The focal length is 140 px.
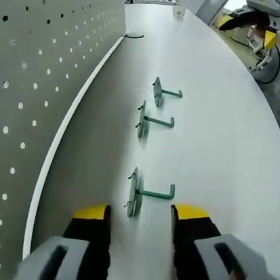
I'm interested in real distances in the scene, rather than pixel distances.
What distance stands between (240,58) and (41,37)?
3.328m

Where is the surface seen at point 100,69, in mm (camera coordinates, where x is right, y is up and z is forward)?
(-75, 136, 243)

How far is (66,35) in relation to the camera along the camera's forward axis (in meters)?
0.121

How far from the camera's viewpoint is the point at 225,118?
0.178 meters

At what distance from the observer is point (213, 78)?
9.00 inches

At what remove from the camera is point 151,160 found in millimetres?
148

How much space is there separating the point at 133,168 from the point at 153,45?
310 mm

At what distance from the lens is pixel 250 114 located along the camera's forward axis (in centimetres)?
18.4

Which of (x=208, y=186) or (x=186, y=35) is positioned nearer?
(x=208, y=186)

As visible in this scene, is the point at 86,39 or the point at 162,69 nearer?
the point at 86,39

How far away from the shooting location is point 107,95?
200 millimetres

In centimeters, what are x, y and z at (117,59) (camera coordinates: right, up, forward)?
(-4.6, 16.7, 26.2)

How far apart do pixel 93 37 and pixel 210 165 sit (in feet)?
0.843

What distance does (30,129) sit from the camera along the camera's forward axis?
10.8 cm

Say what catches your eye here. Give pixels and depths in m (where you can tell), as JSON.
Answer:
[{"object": "grey pegboard mounting plate", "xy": [9, 88]}, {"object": "black cable", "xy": [134, 36]}, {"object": "white table", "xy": [226, 129], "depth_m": 0.168}]

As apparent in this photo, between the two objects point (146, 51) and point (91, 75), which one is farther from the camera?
point (146, 51)

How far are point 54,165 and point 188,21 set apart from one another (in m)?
0.840

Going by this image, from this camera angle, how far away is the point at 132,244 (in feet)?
0.344
